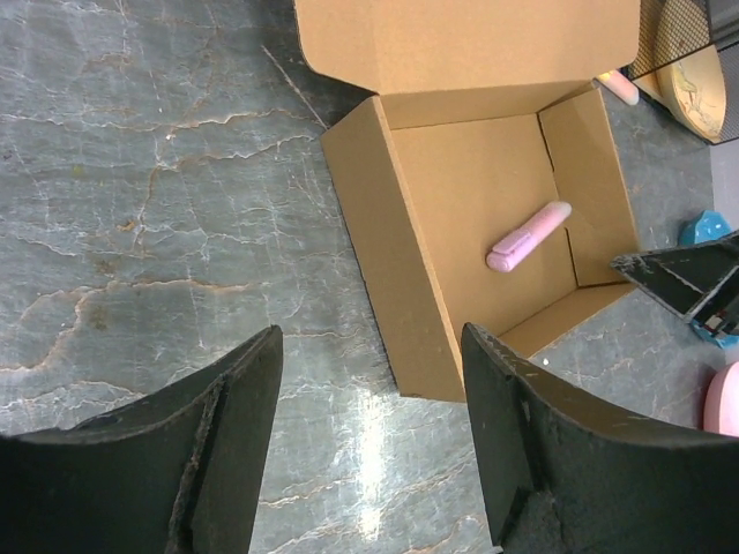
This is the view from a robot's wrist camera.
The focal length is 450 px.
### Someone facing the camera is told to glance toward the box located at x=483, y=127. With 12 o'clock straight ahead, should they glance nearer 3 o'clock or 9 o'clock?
9 o'clock

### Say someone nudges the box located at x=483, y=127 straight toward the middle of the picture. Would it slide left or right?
left

